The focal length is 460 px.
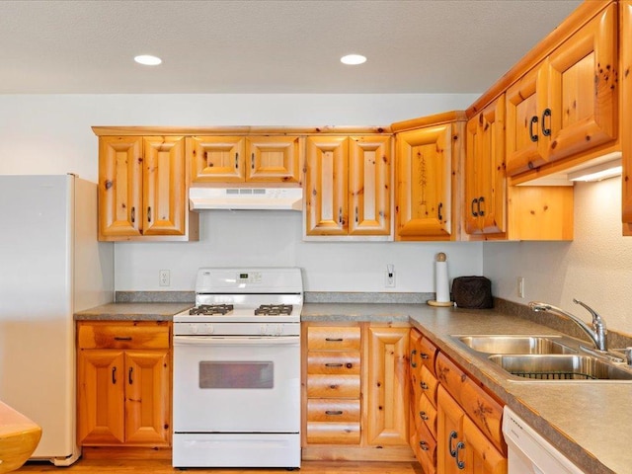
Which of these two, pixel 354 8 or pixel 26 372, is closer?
pixel 354 8

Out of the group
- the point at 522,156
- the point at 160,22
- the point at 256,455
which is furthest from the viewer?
the point at 256,455

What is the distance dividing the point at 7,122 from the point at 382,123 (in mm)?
2727

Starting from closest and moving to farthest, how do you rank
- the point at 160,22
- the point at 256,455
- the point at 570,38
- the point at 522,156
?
the point at 570,38, the point at 522,156, the point at 160,22, the point at 256,455

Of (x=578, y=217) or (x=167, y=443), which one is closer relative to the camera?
(x=578, y=217)

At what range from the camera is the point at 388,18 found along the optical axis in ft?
7.22

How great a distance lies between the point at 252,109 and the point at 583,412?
9.24 feet

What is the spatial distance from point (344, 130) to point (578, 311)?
1.71 meters

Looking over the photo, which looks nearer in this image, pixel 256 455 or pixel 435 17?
pixel 435 17

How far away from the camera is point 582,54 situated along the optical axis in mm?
1467

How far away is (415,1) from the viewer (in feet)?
6.70

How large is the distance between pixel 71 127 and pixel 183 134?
37.8 inches

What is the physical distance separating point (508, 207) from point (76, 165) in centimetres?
292

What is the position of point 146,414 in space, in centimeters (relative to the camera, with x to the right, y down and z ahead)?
(-102, 107, 279)

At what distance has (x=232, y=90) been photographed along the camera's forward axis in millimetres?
3254

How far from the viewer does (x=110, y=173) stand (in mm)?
3066

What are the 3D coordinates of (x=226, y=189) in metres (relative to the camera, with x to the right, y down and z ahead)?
(-0.58, -0.31, 2.99)

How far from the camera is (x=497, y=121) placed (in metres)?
2.20

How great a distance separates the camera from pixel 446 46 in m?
2.53

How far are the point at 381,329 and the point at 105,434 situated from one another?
179cm

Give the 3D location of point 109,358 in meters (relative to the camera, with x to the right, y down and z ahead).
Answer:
(-1.25, 0.74, 2.78)

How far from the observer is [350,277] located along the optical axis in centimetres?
334

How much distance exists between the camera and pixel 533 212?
215cm
